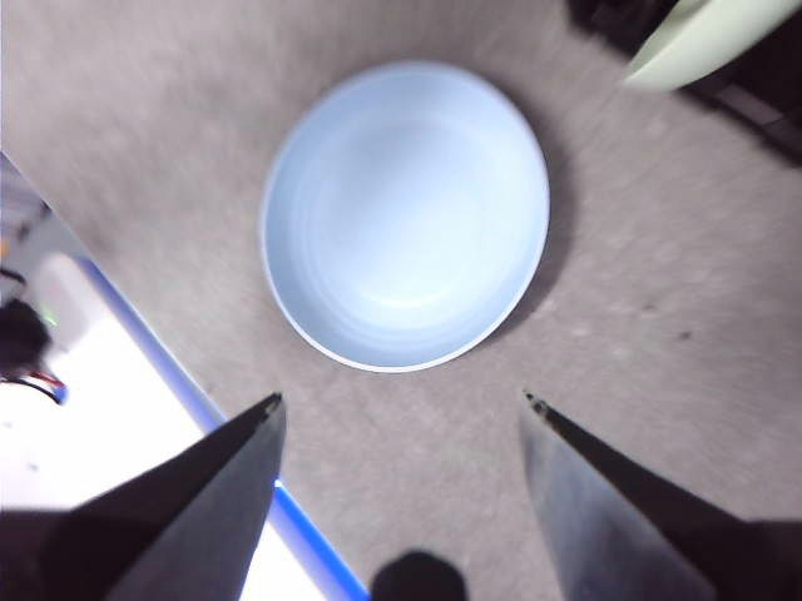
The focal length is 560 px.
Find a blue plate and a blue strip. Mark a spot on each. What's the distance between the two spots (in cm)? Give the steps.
Blue plate: at (404, 213), depth ≈ 38.3 cm
Blue strip: at (189, 390), depth ≈ 43.9 cm
Gap in the image plane ≈ 21.0 cm
Depth gap = 43.9 − 38.3 = 5.6 cm
Straight-line distance = √(gap in the image plane² + depth gap²) = √(21.0² + 5.6²) = 21.7 cm
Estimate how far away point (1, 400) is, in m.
0.50
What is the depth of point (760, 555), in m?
0.06
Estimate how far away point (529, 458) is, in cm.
12.6
